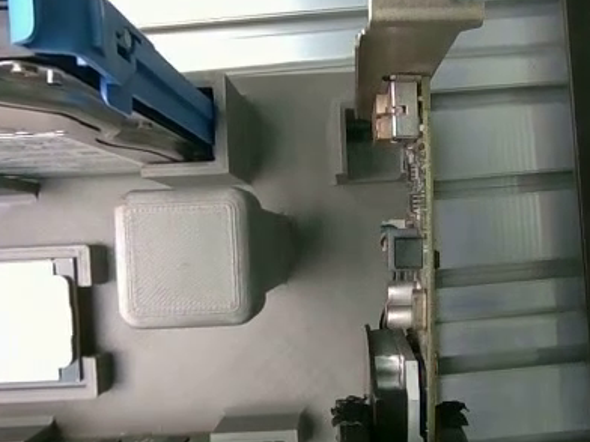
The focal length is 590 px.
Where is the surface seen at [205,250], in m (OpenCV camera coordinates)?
(-0.018, 0.006, 0.123)

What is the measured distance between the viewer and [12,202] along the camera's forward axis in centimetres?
27.4

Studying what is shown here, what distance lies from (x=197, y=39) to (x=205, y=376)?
15.0cm

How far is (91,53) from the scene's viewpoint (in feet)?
0.401

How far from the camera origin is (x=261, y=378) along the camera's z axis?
264 millimetres

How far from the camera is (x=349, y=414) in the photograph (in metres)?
0.139

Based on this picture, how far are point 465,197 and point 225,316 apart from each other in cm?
16.7

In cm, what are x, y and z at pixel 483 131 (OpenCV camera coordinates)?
(8.5, -4.0, 26.0)

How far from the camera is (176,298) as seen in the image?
123 millimetres

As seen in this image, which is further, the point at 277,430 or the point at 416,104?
the point at 277,430

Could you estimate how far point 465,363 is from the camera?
26.0cm

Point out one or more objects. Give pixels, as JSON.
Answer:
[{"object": "gpu", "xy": [408, 224]}]

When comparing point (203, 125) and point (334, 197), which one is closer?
point (203, 125)

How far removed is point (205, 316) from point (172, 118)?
0.082m

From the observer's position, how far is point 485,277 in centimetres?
25.9

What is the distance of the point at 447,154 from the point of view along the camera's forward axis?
262 mm

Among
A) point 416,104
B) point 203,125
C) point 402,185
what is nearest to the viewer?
point 416,104

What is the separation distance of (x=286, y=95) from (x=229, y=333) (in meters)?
0.108
